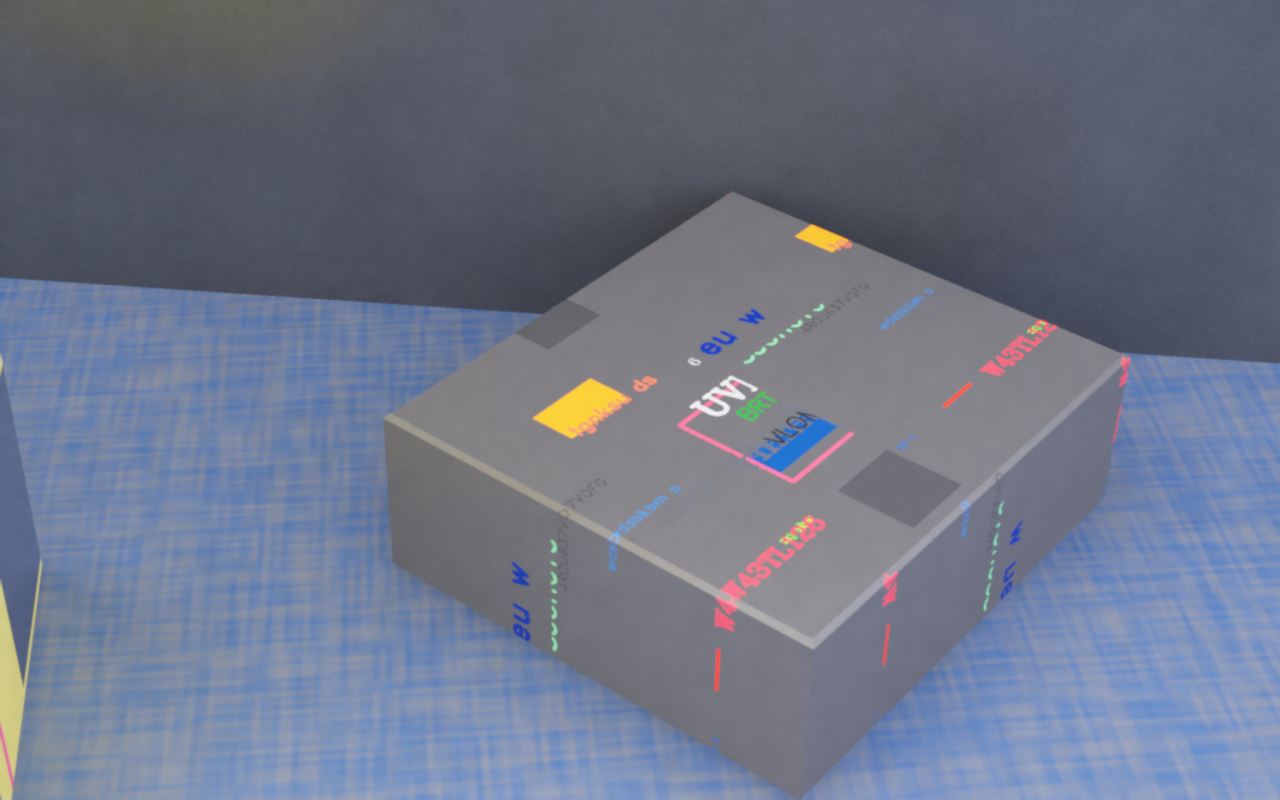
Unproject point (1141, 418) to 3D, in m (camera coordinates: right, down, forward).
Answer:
(0.086, 0.003, 0.361)

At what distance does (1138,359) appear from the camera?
0.375 metres

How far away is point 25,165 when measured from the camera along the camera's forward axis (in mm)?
375

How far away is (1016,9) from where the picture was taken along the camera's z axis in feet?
1.114

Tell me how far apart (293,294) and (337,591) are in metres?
0.083

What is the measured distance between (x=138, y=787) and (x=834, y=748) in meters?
0.096

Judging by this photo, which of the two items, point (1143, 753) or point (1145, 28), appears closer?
point (1143, 753)

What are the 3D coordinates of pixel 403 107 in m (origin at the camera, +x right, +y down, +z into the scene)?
(-0.041, -0.050, 0.361)

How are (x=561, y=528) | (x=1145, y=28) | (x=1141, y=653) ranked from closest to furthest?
(x=561, y=528)
(x=1141, y=653)
(x=1145, y=28)

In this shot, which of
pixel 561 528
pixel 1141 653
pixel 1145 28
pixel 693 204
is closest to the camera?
pixel 561 528

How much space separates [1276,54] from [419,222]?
149mm

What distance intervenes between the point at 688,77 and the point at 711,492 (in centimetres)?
8.8

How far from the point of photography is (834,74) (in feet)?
1.147

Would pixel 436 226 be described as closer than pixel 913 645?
No

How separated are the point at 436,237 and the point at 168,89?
53 mm

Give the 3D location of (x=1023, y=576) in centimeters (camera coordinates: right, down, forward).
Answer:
(5.9, 2.7, 32.5)

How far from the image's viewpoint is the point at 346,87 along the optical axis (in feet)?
1.179

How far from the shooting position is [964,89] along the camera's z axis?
13.74 inches

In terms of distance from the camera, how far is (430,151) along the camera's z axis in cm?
36.5

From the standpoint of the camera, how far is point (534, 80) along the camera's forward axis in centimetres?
35.5

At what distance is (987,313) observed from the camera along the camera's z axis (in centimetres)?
33.3

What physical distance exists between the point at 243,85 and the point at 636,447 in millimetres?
108

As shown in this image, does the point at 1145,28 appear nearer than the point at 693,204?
Yes
